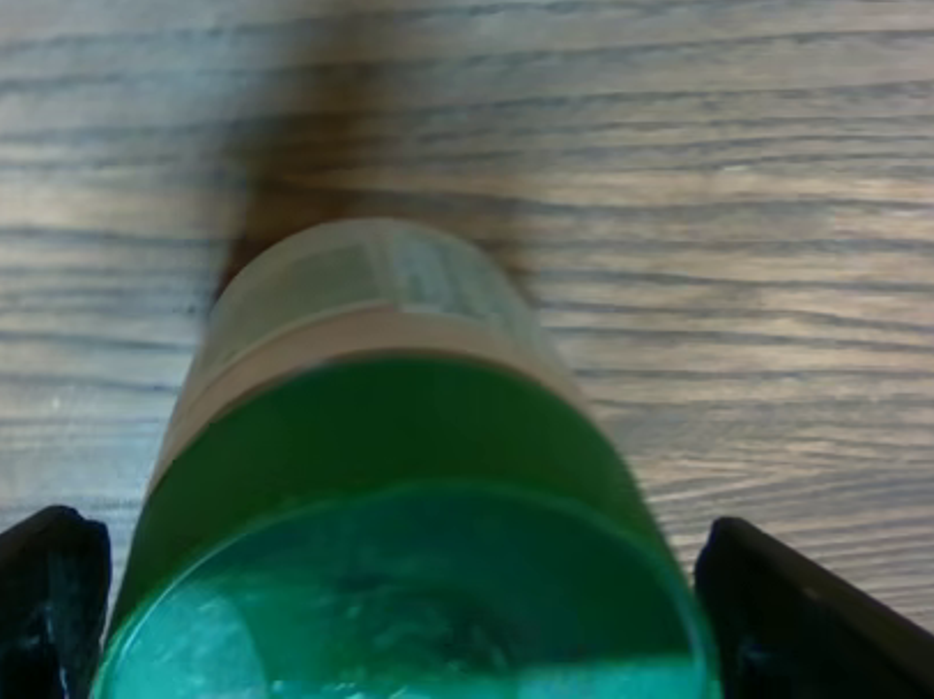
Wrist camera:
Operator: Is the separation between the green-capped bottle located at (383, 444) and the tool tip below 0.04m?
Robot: yep
